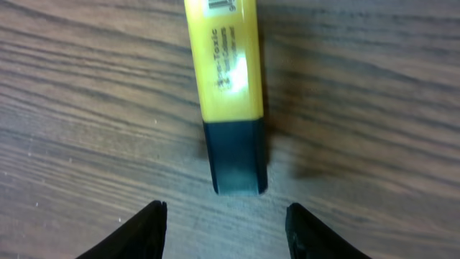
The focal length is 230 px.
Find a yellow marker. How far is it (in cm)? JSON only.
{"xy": [221, 19], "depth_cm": 7.6}
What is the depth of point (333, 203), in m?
0.111
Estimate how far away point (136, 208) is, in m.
0.136
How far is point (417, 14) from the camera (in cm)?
8.0
